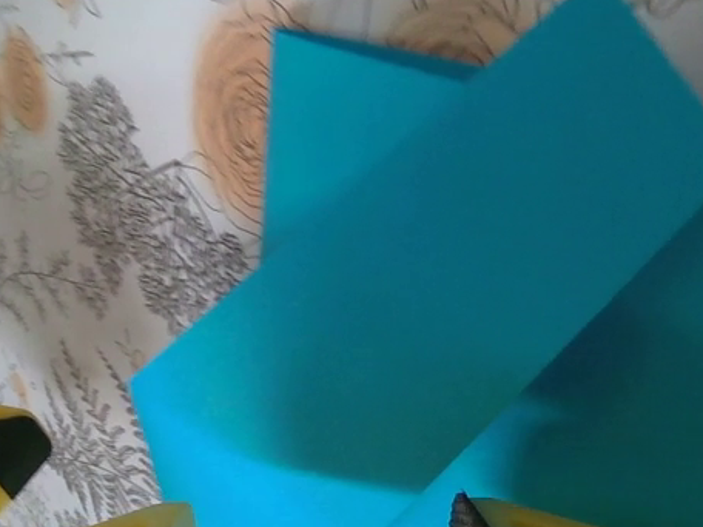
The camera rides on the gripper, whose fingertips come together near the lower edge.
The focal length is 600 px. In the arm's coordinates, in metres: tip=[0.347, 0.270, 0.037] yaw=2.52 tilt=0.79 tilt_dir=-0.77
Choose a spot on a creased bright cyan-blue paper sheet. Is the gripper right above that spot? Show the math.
Creased bright cyan-blue paper sheet: at (301, 416)
Where the gripper would land: (341, 516)
Error right in the picture ≈ -0.007 m
Error up in the picture ≈ 0.016 m
Picture right, in the arm's axes = (cos(yaw), sin(yaw)) = (cos(2.52), sin(2.52)) = (-0.813, 0.582)
Picture up, in the arm's axes = (-sin(yaw), cos(yaw)) = (-0.582, -0.813)
Move = error right × picture right + error up × picture up = -0.007 × (-0.813, 0.582) + 0.016 × (-0.582, -0.813) = (-0.004, -0.017) m
Goal = tip + move = (0.347, 0.270) + (-0.004, -0.017) = (0.343, 0.253) m
Length of the move = √((-0.004)² + (-0.017)²) = 0.017 m
Lined up (within 0.02 m)? 0.017 < 0.02, so yes
